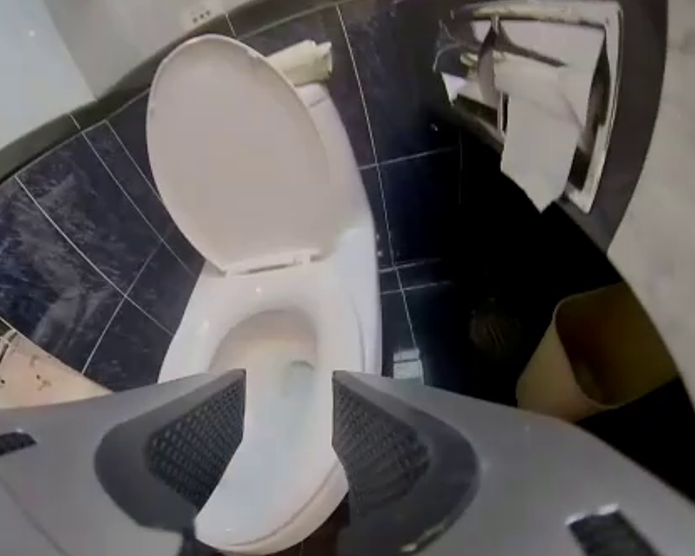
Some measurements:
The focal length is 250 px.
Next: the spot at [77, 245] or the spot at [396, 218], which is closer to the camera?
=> spot at [77, 245]
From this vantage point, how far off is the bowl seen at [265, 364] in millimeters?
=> 559
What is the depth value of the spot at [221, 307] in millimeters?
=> 465
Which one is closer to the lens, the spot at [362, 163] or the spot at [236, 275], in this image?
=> spot at [236, 275]
